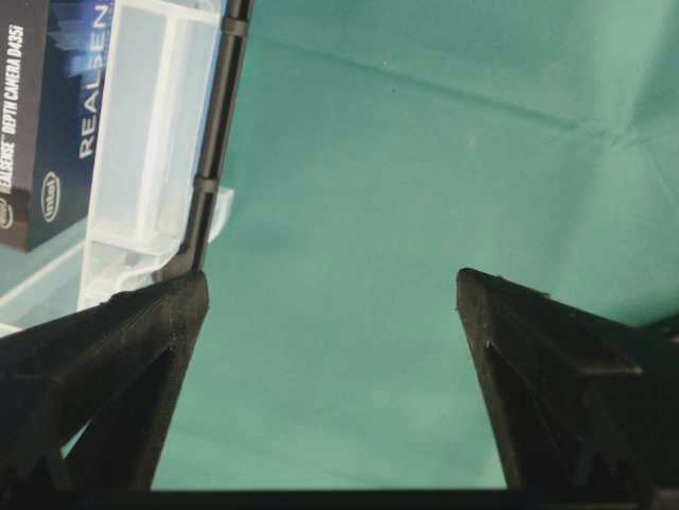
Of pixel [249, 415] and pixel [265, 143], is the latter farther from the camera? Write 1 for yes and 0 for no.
0
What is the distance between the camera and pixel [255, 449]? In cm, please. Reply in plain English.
Approximately 43.5 cm.
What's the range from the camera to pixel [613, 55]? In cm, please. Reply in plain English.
I'd say 33.9 cm.
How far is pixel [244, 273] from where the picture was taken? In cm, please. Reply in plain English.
Pixel [244, 273] sits about 39.7 cm away.
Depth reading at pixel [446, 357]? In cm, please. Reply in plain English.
40.0 cm.
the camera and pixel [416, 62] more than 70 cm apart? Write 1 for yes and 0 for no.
0
